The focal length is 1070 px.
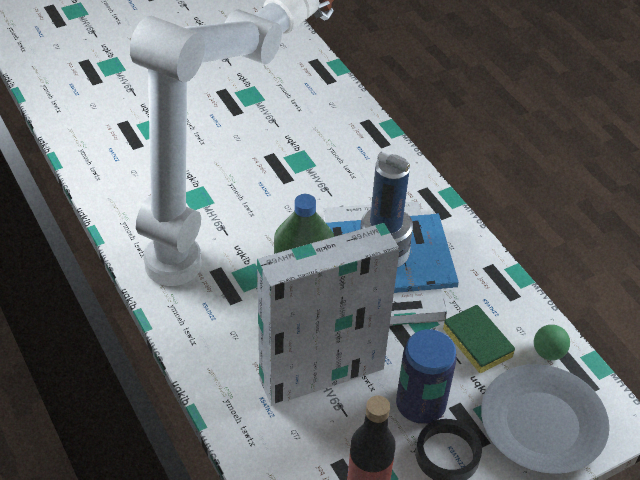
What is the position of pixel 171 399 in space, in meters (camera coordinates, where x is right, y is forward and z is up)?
(-0.335, 2.404, -0.360)

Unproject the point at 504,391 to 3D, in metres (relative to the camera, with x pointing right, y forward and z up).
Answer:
(0.284, 1.637, -0.233)

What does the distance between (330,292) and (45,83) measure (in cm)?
92.7

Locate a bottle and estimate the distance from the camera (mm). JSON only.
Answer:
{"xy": [372, 444], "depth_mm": 1389}

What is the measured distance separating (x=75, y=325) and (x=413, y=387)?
0.499 metres

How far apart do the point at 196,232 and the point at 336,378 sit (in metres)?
0.335

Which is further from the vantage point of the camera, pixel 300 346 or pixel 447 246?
pixel 447 246

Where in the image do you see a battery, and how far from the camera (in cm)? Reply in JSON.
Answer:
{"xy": [393, 161], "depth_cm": 161.8}

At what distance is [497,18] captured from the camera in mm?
3397

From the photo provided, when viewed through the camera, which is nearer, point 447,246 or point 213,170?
point 447,246

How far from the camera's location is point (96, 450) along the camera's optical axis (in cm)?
166.3

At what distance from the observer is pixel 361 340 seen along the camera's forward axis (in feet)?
5.204

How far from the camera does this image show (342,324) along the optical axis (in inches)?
60.47

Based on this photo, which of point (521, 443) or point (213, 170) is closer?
point (521, 443)

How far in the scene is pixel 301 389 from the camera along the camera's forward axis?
1.619 m

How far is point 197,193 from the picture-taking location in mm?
1915

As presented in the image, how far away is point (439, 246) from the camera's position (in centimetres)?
179.7

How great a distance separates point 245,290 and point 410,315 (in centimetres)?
27.7

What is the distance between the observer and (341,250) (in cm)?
145.2
